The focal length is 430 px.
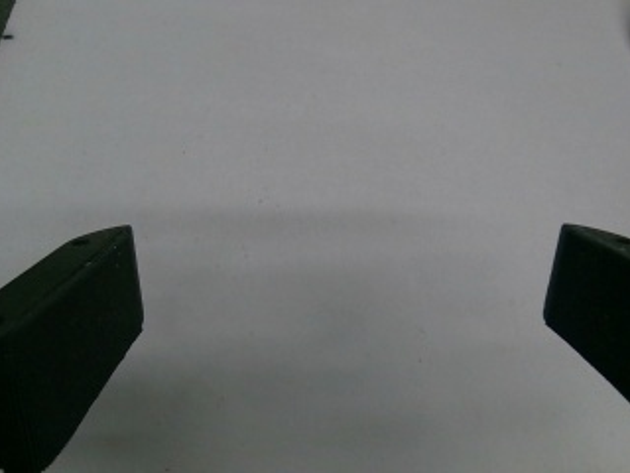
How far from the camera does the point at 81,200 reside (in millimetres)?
137

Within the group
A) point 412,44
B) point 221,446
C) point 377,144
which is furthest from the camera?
point 412,44

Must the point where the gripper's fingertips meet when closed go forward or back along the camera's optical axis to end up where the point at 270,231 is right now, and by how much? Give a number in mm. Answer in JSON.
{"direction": "forward", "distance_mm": 32}

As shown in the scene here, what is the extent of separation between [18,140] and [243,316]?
0.319ft

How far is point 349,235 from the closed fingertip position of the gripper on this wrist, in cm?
3.7

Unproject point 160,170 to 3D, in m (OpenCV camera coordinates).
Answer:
(-0.053, -0.023, 0.147)

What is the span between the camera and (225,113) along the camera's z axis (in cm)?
16.4

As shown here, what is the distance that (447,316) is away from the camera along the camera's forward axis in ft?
0.46

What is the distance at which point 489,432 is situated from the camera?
126 millimetres

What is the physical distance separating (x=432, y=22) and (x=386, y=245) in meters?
0.13

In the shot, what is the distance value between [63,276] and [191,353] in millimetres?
59

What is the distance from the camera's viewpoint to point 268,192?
0.15 meters

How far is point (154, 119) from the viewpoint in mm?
157

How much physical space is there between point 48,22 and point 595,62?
0.26m

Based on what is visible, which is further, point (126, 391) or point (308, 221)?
point (308, 221)

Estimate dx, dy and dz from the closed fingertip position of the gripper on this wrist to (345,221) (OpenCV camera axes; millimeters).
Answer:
(1, -7, 40)

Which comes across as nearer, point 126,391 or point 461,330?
point 126,391

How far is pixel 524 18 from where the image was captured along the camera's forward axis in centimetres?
23.3

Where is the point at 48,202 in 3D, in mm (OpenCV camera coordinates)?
(-85, -11, 135)

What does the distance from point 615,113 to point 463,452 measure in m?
0.18

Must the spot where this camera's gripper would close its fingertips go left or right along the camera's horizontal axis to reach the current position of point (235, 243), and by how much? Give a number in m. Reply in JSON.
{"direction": "left", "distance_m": 0.036}

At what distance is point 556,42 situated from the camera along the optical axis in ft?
0.75

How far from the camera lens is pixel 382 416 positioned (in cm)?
12.3

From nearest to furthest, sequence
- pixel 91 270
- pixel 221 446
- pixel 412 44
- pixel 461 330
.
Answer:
pixel 91 270 < pixel 221 446 < pixel 461 330 < pixel 412 44

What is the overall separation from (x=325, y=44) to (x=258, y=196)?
0.09 m

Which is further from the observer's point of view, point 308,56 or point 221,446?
point 308,56

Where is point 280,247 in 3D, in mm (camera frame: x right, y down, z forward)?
(-11, 4, 142)
